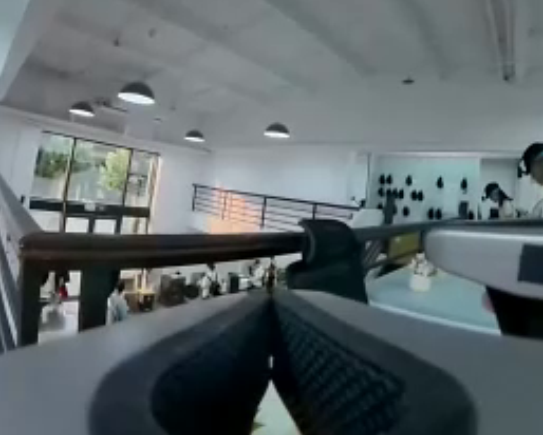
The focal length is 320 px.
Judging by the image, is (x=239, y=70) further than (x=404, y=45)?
Yes

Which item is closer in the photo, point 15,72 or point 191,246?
point 191,246

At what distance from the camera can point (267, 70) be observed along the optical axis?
218.79 inches

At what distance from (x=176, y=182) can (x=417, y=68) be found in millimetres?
5701

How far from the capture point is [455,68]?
4.75m

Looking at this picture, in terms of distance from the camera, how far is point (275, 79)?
6.03 m

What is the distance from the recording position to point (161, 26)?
13.825 ft

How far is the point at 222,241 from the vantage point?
94.2 cm

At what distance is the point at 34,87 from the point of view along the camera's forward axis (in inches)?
207.95

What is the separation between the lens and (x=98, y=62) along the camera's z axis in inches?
207.24

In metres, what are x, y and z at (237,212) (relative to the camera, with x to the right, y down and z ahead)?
(-0.718, -0.101, 6.834)

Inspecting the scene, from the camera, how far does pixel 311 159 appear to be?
250.13 inches

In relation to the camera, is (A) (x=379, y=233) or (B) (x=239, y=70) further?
(B) (x=239, y=70)

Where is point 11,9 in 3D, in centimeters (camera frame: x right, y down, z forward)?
(-394.6, -286.9, 321.3)

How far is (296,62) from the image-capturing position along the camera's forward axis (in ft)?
17.28

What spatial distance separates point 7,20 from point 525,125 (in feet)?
27.59

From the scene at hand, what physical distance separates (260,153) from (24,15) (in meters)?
5.42

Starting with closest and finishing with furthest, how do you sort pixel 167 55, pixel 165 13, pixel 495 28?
pixel 495 28
pixel 165 13
pixel 167 55

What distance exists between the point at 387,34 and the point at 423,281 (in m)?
4.01

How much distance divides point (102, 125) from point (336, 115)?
5184mm

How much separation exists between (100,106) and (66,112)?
769mm

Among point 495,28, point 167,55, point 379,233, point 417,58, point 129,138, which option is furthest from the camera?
point 129,138

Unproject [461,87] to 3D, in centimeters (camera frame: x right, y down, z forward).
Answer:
(345.6, -215.4, 490.5)
